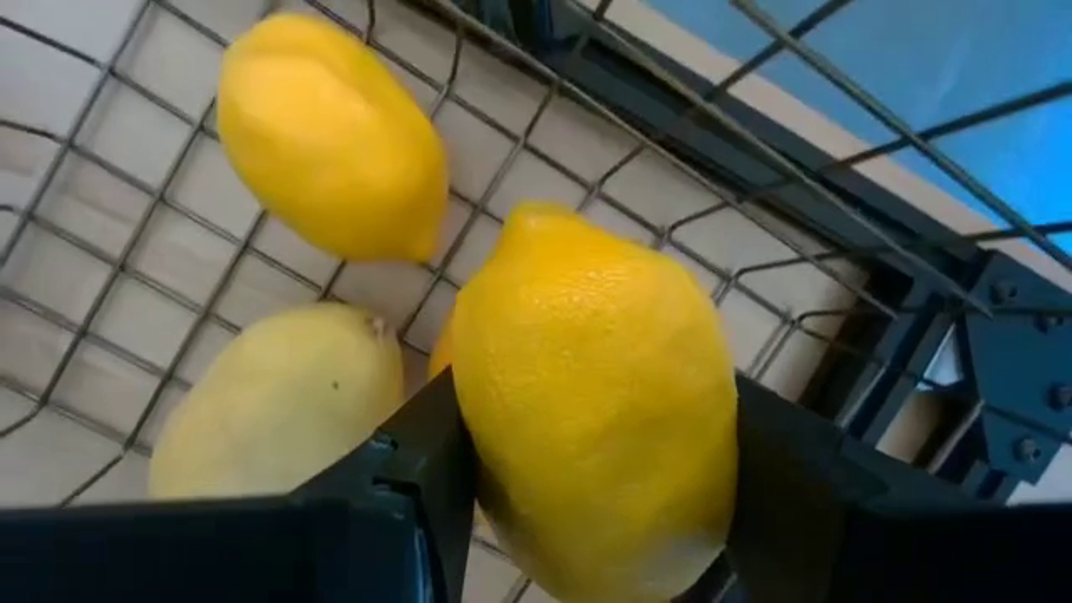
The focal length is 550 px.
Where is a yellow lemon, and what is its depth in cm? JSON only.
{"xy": [593, 335], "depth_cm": 7.8}
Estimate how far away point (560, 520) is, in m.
0.079
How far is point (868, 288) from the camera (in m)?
0.190
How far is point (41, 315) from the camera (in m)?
0.169
